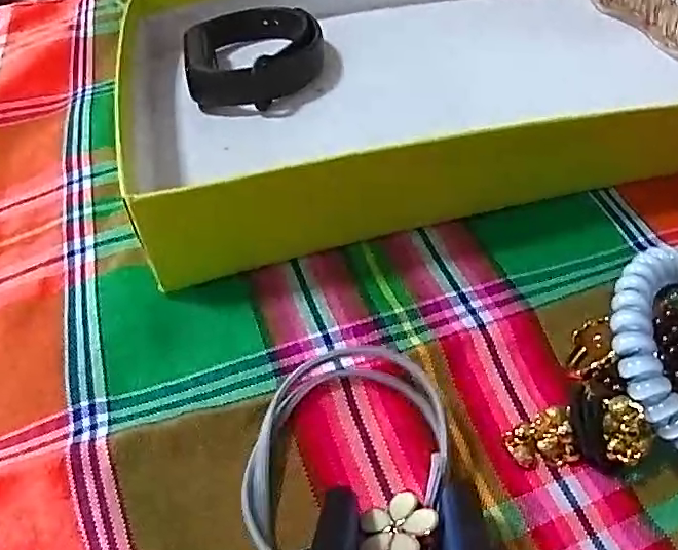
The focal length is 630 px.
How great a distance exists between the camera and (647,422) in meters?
0.121

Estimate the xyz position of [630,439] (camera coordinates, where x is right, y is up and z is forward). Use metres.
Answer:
(0.062, -0.034, 0.121)

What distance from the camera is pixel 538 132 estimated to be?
0.160 m

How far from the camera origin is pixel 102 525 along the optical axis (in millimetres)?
125

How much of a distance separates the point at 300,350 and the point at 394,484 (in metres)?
0.041

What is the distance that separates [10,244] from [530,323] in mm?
163

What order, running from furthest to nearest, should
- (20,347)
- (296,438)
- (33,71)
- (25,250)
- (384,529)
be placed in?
(33,71), (25,250), (20,347), (296,438), (384,529)

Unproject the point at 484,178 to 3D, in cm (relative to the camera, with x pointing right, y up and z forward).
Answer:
(3.9, 2.7, 16.9)

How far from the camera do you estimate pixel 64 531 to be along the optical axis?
0.125 meters

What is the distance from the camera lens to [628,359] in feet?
0.401

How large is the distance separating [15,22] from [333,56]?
0.193 meters

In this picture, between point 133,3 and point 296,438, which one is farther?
point 133,3

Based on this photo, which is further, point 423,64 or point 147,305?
point 423,64

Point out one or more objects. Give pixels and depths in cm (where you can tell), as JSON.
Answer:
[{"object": "cream flower", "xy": [401, 526], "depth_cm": 11.7}, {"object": "yellow-green tray", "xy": [490, 185], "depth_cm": 17.2}, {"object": "black watch band", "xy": [258, 55]}]

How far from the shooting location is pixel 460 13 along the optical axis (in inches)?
10.44

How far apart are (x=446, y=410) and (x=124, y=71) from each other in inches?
6.09

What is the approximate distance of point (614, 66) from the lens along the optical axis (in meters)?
0.235

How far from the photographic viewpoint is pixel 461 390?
14.5cm
